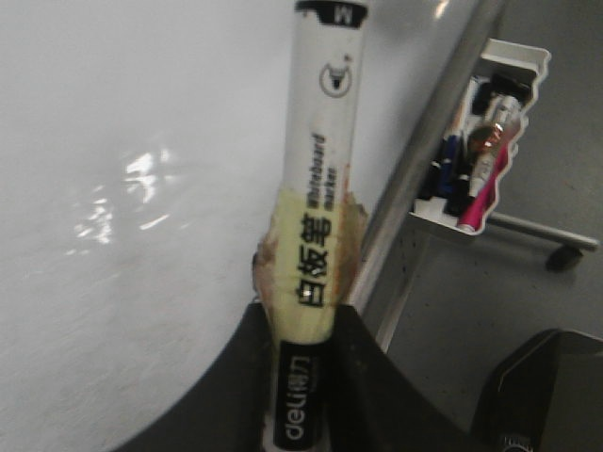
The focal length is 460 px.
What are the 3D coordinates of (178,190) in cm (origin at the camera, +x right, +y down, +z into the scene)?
(-5.2, -0.7, 19.4)

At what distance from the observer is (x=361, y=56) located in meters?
0.090

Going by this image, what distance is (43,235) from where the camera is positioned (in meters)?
0.167

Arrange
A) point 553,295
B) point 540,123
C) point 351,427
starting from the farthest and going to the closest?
1. point 540,123
2. point 553,295
3. point 351,427

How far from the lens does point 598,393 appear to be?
664mm

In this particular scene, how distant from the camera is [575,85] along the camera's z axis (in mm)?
1262

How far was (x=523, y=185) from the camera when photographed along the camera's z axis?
3.880 ft

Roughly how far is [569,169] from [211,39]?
3.987 ft

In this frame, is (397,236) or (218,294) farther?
(397,236)

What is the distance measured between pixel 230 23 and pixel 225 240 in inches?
3.94

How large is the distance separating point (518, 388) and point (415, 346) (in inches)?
9.36

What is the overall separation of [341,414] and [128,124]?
0.143m

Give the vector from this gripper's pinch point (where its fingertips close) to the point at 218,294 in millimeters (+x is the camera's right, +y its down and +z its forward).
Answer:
(-36, 4, 82)

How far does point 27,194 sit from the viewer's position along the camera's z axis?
16.6 centimetres

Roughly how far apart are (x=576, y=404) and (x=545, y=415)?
52mm

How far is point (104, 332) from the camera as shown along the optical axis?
0.174 m

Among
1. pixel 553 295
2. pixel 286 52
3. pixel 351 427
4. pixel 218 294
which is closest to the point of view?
pixel 351 427

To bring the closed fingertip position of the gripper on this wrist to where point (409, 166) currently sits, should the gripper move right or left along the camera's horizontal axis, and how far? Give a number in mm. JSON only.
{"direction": "right", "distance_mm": 61}

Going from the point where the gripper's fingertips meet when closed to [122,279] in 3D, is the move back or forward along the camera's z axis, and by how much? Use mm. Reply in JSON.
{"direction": "forward", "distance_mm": 63}

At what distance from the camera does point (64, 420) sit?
0.165 m

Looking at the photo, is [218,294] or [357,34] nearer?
[357,34]

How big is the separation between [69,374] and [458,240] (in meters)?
0.326

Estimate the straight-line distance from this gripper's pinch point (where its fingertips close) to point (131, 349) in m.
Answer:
0.093

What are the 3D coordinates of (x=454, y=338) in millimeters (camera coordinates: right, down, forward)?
(329, 284, 1010)

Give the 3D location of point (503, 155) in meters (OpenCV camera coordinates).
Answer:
(0.184, -0.047, 0.428)

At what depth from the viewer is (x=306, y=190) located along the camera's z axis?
91 millimetres

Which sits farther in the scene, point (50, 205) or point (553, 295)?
point (553, 295)
